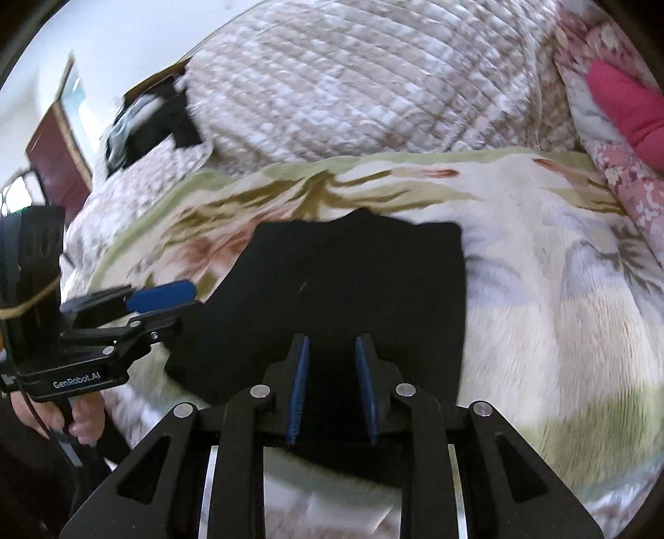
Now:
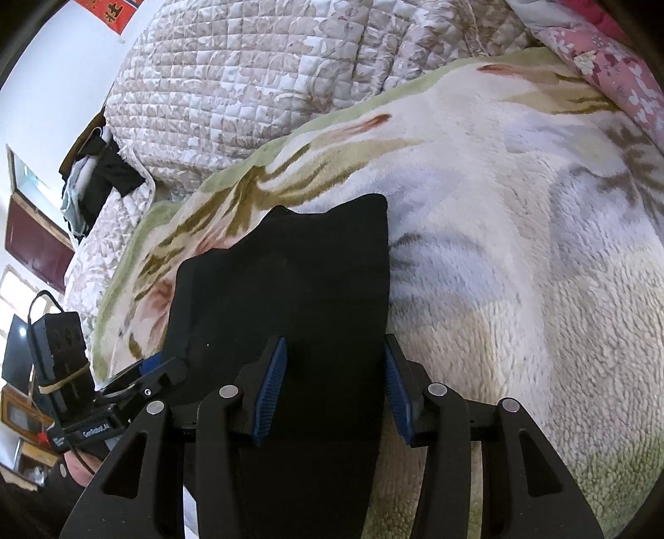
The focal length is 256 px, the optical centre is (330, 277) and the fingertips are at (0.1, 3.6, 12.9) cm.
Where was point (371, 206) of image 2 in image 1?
[453, 230]
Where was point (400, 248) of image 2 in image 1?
[468, 263]
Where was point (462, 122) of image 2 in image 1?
[514, 196]
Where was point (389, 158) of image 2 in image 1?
[461, 204]
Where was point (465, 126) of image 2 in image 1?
[516, 199]
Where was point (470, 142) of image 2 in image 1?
[518, 211]
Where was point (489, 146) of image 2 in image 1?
[531, 217]
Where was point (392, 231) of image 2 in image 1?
[464, 250]
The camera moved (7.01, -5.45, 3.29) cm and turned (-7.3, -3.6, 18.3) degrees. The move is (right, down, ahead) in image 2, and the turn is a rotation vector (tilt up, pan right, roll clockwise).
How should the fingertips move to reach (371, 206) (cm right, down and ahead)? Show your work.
Match in image 1: (453, 230)
Lens distortion: too large to triangulate
Estimated depth ≈ 15.1 cm
Right of the camera ≈ 2.5 cm
Down from the camera ≈ -4.4 cm
Offset = (right, down, depth) - fingertips = (2.5, -4.4, 15.1) - (0.1, 3.6, 12.9) = (2.4, -8.0, 2.2) cm
Between the fingers? no
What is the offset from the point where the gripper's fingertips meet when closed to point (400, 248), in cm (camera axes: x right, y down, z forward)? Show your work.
Match in image 1: (468, 263)
Lens distortion: too large to triangulate
Estimated depth ≈ 14.4 cm
Right of the camera = (x - centre x) · depth / focal length = (400 - 330) · 14.4 / 256 = 3.9 cm
Down from the camera = (y - centre y) · depth / focal length = (248 - 277) · 14.4 / 256 = -1.6 cm
Offset = (right, down, depth) - fingertips = (3.9, -1.6, 14.4) - (0.1, 3.6, 12.9) = (3.8, -5.2, 1.5) cm
Between the fingers? no
